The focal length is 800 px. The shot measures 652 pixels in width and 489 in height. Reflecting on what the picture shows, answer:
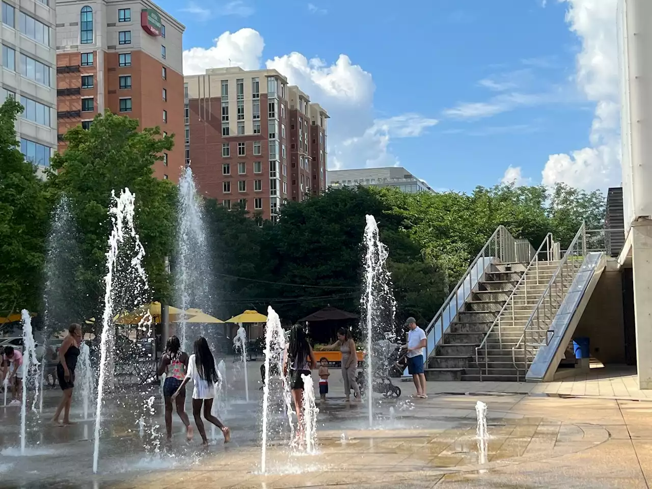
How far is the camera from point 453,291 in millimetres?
23469

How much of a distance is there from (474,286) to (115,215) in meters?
11.2

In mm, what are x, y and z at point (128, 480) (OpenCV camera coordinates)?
(-1967, 2347, 7914)

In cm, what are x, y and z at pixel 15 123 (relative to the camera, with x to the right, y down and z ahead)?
(-1672, -652, 4288)

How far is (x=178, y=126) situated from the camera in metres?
76.0

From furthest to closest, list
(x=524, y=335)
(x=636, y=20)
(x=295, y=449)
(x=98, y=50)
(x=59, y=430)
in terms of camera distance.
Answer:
(x=98, y=50)
(x=524, y=335)
(x=636, y=20)
(x=59, y=430)
(x=295, y=449)

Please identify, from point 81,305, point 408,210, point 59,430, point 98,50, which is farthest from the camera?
point 98,50

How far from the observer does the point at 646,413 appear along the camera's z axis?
41.7 feet

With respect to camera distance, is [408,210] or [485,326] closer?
[485,326]

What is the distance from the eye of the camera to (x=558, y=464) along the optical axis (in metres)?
8.22

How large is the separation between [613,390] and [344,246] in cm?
3263

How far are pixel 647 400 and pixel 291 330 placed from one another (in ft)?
24.1

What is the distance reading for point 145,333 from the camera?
4791 centimetres

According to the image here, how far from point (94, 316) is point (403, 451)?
725 inches

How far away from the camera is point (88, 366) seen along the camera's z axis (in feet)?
57.0

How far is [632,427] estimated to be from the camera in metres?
11.1

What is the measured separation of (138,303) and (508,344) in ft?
44.5

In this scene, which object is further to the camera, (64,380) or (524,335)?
(524,335)

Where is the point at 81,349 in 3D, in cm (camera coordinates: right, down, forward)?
(-643, 276, 2097)

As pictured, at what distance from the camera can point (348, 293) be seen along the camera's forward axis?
4809 cm

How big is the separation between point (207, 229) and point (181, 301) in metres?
21.2

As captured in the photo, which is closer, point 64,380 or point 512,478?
point 512,478

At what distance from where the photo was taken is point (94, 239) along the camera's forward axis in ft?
79.8
